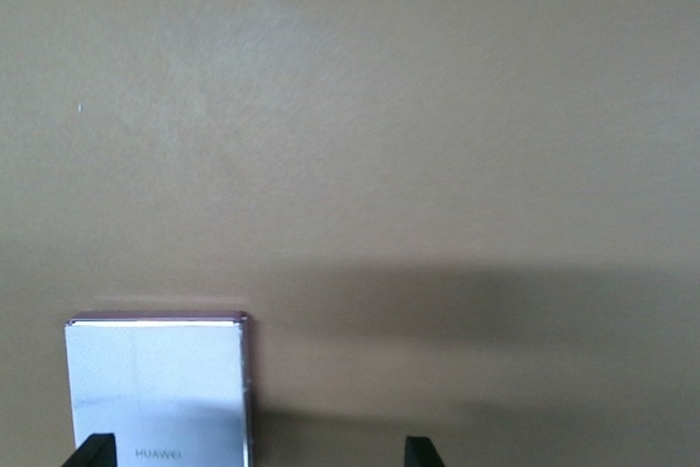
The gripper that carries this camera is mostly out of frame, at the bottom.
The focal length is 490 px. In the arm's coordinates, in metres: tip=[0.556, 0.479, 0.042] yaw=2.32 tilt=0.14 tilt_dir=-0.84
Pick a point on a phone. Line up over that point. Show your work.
Phone: at (160, 413)
Spot straight below the gripper: (287, 396)
Gap right in the image ≈ -0.049 m
Gap up in the image ≈ -0.002 m
Image right, in the arm's axes = (cos(yaw), sin(yaw)) = (cos(2.32), sin(2.32)) = (-0.681, 0.732)
Image up, in the arm's axes = (-sin(yaw), cos(yaw)) = (-0.732, -0.681)
Move = gap right · image right + gap up · image up = -0.049 · (-0.681, 0.732) + (-0.002) · (-0.732, -0.681) = (0.035, -0.035) m
Goal = tip + move = (0.556, 0.479) + (0.035, -0.035) = (0.591, 0.444) m
Length of the move = √(0.035² + (-0.035)²) = 0.049 m
Lined up before the move (within 0.02 m)? 0.049 ≥ 0.02, so no
